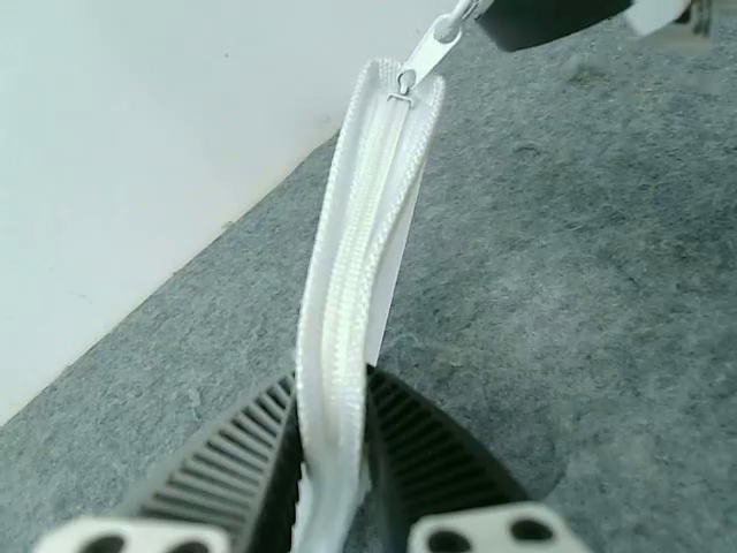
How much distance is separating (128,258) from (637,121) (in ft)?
1.384

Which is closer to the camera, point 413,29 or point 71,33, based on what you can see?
point 71,33

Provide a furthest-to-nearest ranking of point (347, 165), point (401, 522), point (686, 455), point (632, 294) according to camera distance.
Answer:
point (632, 294) → point (686, 455) → point (347, 165) → point (401, 522)

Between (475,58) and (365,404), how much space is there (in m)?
0.416

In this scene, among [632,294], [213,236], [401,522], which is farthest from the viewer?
[213,236]

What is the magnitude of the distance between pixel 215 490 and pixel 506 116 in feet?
1.180

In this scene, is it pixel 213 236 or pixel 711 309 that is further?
pixel 213 236

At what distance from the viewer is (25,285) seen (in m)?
0.435

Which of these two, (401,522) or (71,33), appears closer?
(401,522)

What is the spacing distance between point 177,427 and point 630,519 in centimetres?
26.0

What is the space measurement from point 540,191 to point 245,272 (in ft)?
0.732

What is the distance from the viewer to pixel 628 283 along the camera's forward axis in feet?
0.863

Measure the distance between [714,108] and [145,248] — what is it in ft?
1.479

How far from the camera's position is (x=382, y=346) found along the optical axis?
30.2 cm

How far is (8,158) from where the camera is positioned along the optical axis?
1.295 ft

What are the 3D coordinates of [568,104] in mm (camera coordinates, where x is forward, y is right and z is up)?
(366, 140, 124)

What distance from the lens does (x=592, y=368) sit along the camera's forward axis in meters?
0.245

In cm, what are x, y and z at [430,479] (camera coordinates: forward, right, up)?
(8.7, 1.0, -3.3)

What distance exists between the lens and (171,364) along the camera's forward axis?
37.6 centimetres

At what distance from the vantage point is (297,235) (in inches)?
15.88

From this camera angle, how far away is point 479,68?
0.441 m

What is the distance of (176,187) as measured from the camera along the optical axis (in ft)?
1.568

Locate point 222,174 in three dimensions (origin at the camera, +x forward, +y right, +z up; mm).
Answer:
(498, -139, 102)
